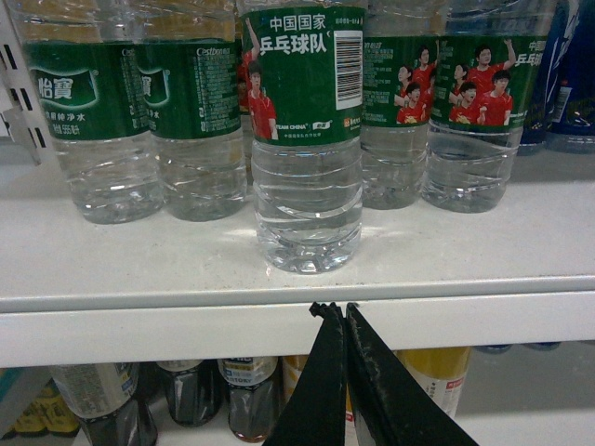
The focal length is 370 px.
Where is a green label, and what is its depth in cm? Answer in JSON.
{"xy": [302, 56], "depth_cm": 14.8}
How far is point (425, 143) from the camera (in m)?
0.262
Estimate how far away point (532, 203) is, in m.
0.291
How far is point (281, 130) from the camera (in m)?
0.163
